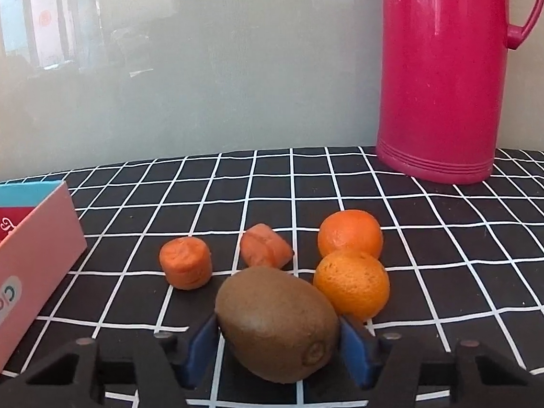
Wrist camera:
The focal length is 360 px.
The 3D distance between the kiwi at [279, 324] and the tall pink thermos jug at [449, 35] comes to 0.285 m.
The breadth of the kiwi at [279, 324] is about 0.039 m.
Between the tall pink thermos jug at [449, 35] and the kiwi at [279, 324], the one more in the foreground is the kiwi.
